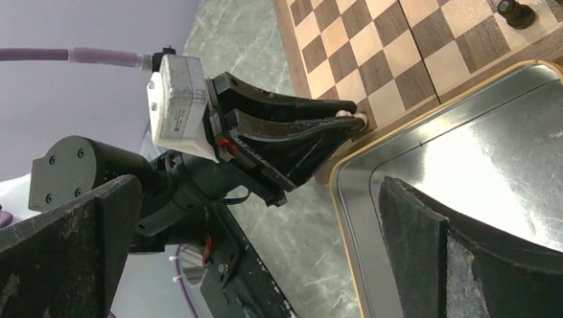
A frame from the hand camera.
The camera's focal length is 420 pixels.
Q1. So which is further, the spot at pixel 153,189 or the spot at pixel 206,71? Tell me briefly.
A1. The spot at pixel 206,71 is farther.

Q2. Find the distance between the spot at pixel 300,113 and the camera. Answer in cm. Tell me briefly.
A2. Maybe 34.2 centimeters.

Q3. How far is the spot at pixel 32,84 from where the picture was taken in cm? Tell me briefly.
A3. Looks like 65.7 centimeters.

Q4. The spot at pixel 5,68 vs the spot at pixel 551,11: is the first one nearer the camera?
A4. No.

Q5. depth of the spot at pixel 87,97
Answer in cm. Tell me briefly.
A5. Looks like 71.3 centimeters.

